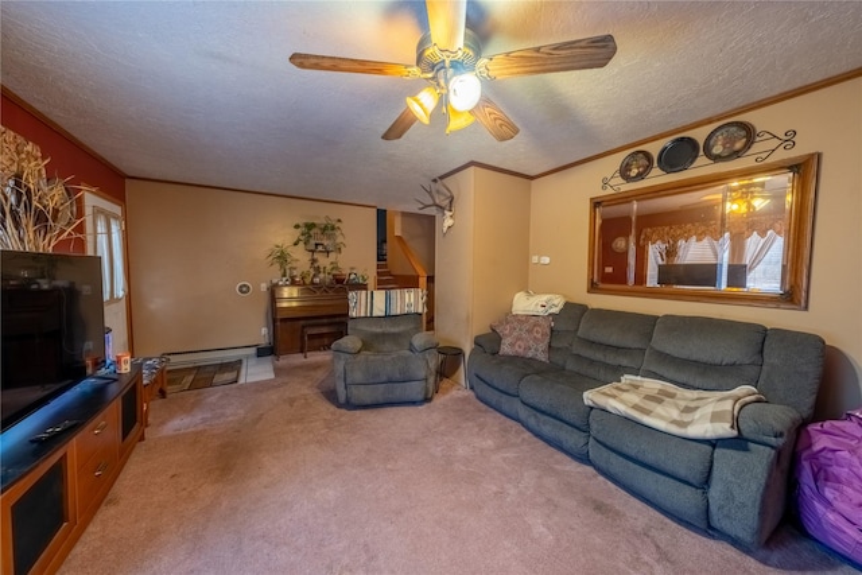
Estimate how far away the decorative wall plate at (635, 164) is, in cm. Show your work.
Edges: (618, 167), (653, 167)
True size across the line of sight ≈ 29.1 cm
Size in pixels = 653 - 618 = 35 px
Focal length ≈ 320 px
Depth = focal length × true size / size in pixels = 320 × 29.1 / 35 = 266.1 cm
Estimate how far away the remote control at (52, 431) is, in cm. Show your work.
Edges: (31, 441), (79, 420)
True size across the line of sight ≈ 22.7 cm
Size in pixels = √((79 - 31)² + (441 - 420)²) = 52 px
Depth = focal length × true size / size in pixels = 320 × 22.7 / 52 = 139.7 cm
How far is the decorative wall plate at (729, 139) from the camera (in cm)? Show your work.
Edges: (702, 151), (756, 130)
True size across the line of sight ≈ 39.2 cm
Size in pixels = √((756 - 702)² + (151 - 130)²) = 58 px
Depth = focal length × true size / size in pixels = 320 × 39.2 / 58 = 216.3 cm
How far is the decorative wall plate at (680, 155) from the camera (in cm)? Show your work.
Edges: (657, 154), (699, 154)
True size across the line of sight ≈ 31.8 cm
Size in pixels = 699 - 657 = 42 px
Depth = focal length × true size / size in pixels = 320 × 31.8 / 42 = 242.3 cm
